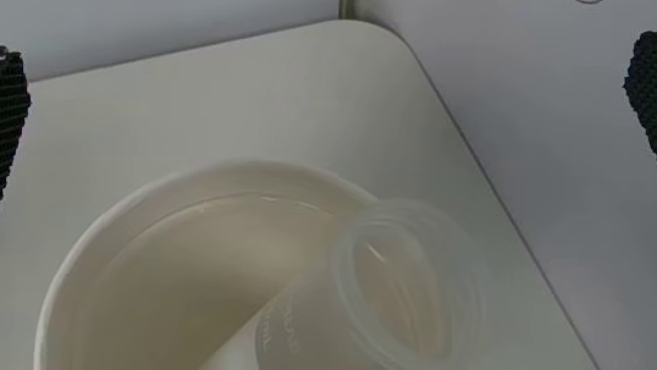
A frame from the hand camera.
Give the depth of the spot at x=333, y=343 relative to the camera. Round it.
0.14 m.
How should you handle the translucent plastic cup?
Grip gently, without squeezing hard
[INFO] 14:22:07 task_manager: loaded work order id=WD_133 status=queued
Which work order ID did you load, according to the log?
The work order ID is WD_133.
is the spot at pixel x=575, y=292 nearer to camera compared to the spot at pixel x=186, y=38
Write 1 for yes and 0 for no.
1
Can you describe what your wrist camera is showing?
A translucent plastic cup with pale lettering leans inside a larger round white container on a light surface, with dark textured gripper fingertips at the left and right edges.
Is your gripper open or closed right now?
Open
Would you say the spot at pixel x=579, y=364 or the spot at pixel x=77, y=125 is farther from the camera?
The spot at pixel x=77, y=125.
